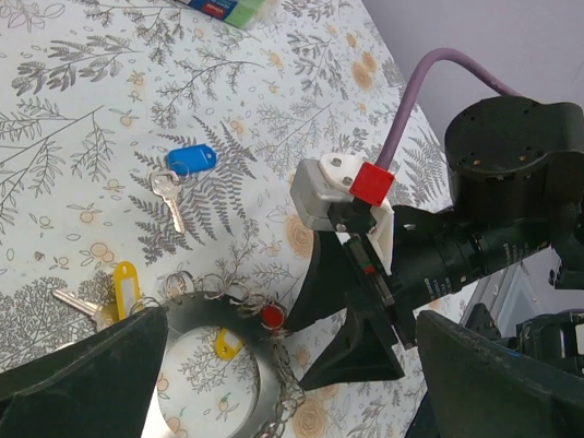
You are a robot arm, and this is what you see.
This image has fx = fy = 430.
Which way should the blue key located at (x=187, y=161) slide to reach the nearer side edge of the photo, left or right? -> left
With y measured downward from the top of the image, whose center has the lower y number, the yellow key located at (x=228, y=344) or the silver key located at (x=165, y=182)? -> the silver key
